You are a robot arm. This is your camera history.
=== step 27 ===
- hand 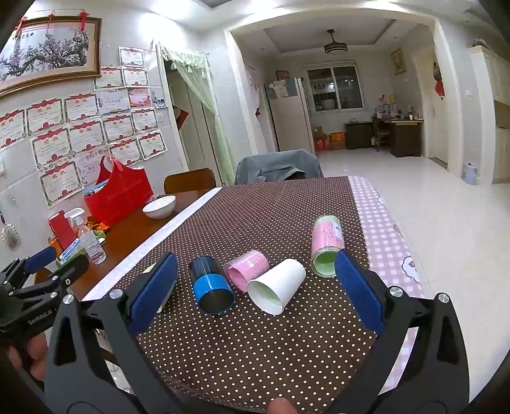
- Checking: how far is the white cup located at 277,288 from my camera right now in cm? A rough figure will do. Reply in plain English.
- By my estimate, the white cup located at 277,288 is 27cm from the camera.
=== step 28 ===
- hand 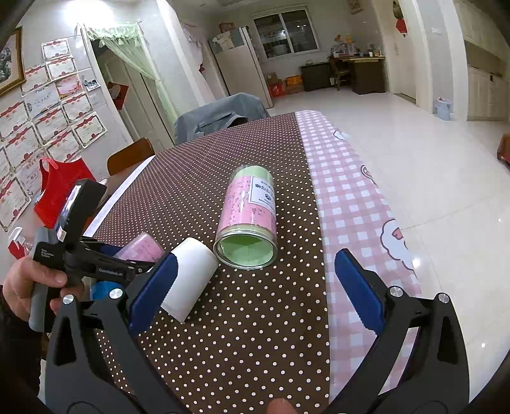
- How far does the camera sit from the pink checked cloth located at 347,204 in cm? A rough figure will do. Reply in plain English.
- The image puts the pink checked cloth located at 347,204 at a depth of 25cm.
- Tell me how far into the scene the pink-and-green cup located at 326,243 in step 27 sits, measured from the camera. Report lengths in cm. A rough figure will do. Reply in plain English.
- Looking through the camera, the pink-and-green cup located at 326,243 in step 27 is about 33cm away.
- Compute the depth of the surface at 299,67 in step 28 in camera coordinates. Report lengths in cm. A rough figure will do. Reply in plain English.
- From where the picture was taken, the surface at 299,67 in step 28 is about 390cm away.
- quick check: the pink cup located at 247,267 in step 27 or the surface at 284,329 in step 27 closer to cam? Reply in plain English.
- The pink cup located at 247,267 in step 27 and the surface at 284,329 in step 27 differ in depth, and the closer of them is the surface at 284,329 in step 27.
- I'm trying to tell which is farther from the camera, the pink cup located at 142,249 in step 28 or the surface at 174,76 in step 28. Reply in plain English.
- As for the pink cup located at 142,249 in step 28 and the surface at 174,76 in step 28, the farther away is the surface at 174,76 in step 28.
